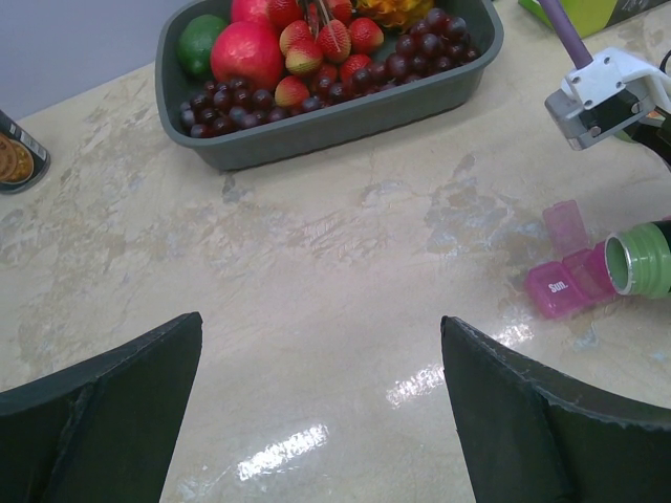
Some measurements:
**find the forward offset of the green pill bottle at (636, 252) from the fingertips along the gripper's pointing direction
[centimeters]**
8.6

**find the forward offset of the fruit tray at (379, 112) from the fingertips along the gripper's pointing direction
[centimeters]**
28.5

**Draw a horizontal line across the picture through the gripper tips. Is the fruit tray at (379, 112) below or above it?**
above

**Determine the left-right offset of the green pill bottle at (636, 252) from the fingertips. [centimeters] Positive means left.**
-19.2

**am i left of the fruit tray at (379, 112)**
yes

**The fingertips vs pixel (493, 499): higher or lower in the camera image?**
higher

